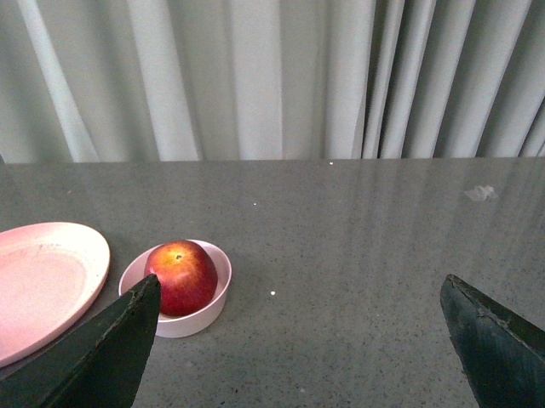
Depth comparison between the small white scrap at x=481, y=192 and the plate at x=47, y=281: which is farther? The small white scrap is deeper.
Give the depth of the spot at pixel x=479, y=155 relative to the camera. The camera is 29.4 in from the spot at pixel x=479, y=155.
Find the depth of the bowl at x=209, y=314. 14.0 in from the camera.
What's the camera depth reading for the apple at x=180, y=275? Its depth is about 13.5 in.
